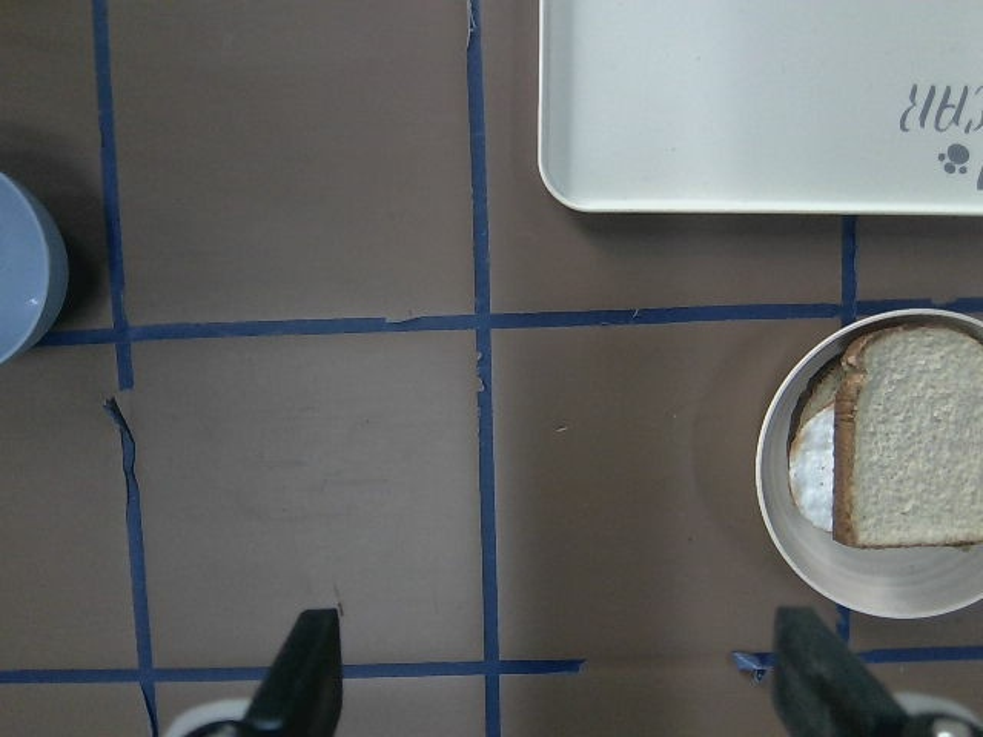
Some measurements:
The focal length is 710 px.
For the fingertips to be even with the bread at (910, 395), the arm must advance 292 millimeters.
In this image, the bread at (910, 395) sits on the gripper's right.
